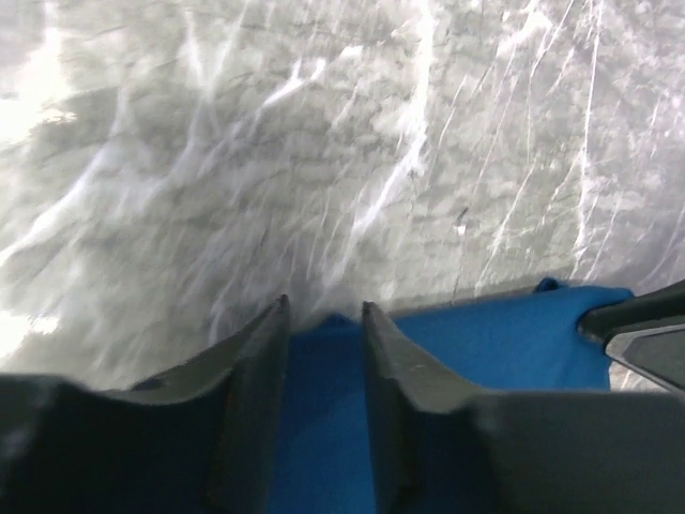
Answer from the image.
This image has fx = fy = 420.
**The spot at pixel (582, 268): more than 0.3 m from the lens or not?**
No

